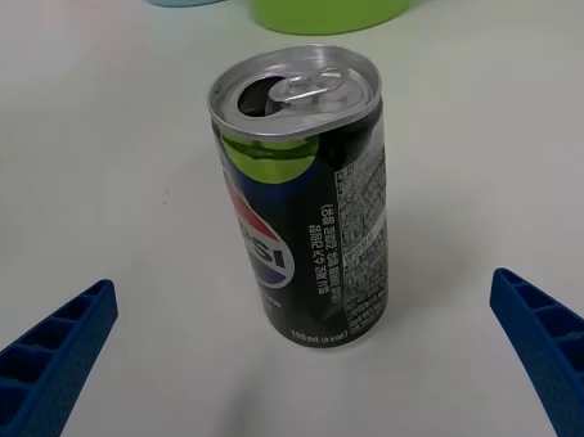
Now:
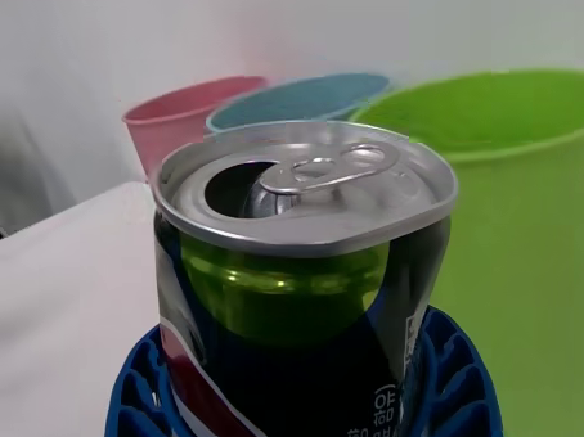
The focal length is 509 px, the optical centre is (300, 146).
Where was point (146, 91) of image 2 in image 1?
out of view
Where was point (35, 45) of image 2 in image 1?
out of view
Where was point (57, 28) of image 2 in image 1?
out of view
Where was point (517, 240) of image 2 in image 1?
out of view
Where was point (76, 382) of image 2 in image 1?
out of view
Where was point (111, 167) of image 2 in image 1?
out of view
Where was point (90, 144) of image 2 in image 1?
out of view
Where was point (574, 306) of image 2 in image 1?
out of view
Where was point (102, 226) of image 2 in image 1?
out of view
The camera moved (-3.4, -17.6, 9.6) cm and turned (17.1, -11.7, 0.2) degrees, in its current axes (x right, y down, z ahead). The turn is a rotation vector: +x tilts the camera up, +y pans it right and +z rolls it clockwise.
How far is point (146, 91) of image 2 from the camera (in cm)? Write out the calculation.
Match in image 1: out of view, so can't triangulate
Estimated depth ~ 84.7 cm
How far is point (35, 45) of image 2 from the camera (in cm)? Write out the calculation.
Match in image 1: out of view, so can't triangulate
Estimated depth ~ 116.1 cm
